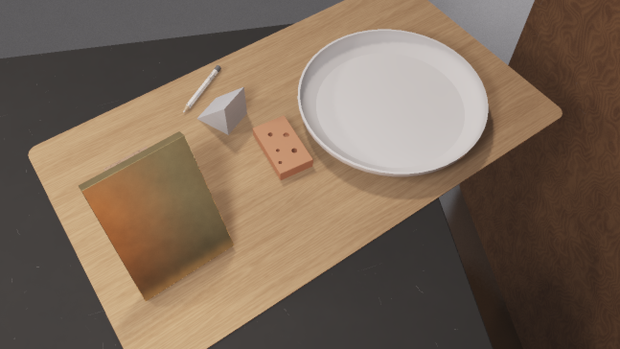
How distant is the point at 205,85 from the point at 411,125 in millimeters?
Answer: 321 millimetres
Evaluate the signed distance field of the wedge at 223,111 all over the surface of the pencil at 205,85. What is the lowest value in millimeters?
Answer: 19 millimetres
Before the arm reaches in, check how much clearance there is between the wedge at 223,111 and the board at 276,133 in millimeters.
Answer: 31 millimetres
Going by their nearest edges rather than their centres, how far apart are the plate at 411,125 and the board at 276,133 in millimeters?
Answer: 16 millimetres
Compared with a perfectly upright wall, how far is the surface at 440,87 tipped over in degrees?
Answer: 90°
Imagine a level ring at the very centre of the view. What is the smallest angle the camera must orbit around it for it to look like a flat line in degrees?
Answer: 57°
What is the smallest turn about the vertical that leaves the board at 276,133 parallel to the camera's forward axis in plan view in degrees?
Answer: 30°
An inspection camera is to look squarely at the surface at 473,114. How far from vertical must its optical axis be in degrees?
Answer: 33°
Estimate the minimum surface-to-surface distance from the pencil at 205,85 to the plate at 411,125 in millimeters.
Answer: 137 millimetres
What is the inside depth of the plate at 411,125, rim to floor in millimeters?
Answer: 26 millimetres
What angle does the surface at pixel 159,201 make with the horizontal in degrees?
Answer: 61°
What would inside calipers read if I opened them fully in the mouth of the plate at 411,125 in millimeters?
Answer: 272 millimetres
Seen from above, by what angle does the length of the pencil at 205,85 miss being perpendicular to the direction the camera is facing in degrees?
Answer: 64°
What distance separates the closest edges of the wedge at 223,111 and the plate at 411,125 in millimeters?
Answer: 77 millimetres
